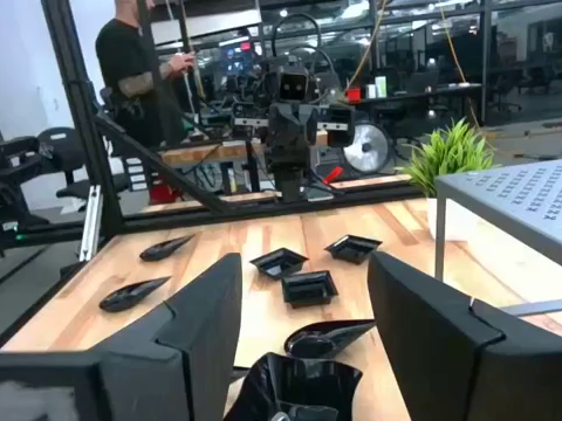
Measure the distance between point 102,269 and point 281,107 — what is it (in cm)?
38.3

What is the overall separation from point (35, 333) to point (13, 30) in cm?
332.4

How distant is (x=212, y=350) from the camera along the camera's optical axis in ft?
0.236

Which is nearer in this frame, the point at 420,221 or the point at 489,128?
the point at 420,221

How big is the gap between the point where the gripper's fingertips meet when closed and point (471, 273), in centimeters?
42.8

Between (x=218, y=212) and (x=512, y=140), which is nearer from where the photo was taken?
(x=218, y=212)

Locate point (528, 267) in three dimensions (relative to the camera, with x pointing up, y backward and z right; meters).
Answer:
(-0.069, -0.463, 0.301)

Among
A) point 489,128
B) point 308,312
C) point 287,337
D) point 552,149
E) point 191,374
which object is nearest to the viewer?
point 191,374

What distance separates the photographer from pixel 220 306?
0.077 meters

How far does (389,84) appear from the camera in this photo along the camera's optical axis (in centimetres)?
422.4

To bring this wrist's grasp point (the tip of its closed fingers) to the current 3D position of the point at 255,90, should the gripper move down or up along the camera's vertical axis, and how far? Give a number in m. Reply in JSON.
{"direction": "up", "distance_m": 0.199}

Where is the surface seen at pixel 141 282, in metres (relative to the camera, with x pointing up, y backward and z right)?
(-0.099, -0.523, -0.192)

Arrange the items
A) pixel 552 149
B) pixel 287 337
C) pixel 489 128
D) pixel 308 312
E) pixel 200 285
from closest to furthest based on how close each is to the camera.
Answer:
pixel 200 285
pixel 287 337
pixel 308 312
pixel 552 149
pixel 489 128

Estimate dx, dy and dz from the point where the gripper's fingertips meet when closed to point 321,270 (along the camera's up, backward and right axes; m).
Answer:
(-0.064, -0.412, 0.045)

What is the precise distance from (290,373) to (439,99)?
4717 millimetres

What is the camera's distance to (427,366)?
0.077 meters

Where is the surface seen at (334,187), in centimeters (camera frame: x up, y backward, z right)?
(4.8, -80.3, 11.1)

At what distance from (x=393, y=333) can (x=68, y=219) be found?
2.833 ft

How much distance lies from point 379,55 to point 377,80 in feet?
0.842

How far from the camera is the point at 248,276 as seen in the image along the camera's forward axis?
20.98 inches

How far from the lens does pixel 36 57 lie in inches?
117.34

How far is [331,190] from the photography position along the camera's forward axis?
30.88 inches

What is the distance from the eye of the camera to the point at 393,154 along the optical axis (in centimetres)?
430.6

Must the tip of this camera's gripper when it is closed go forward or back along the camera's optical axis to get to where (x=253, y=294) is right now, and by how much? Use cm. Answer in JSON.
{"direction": "forward", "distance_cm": 37.7}

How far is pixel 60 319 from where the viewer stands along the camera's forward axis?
1.579 feet

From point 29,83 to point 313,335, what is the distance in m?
3.465

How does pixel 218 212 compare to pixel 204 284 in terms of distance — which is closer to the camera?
pixel 204 284
